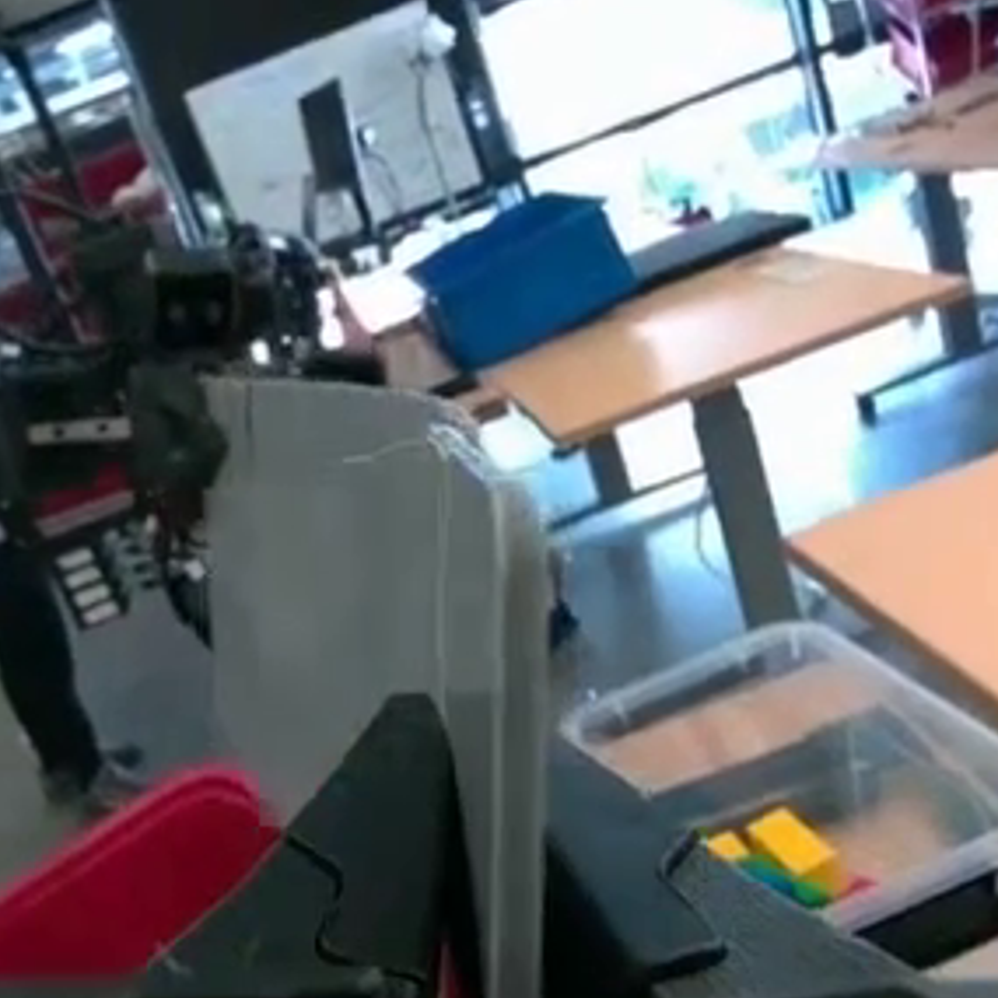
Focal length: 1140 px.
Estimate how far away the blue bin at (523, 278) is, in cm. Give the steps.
Real span: about 44.0 cm
Edges: (431, 322), (610, 233)
Span in pixels = sqrt((610 - 431)^2 + (322 - 233)^2) = 200 px
Depth = focal length * real span / span in pixels = 1140 * 44.0 / 200 = 250.8 cm
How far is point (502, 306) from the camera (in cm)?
250.2
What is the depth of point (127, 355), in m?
0.565
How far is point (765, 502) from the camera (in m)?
2.237
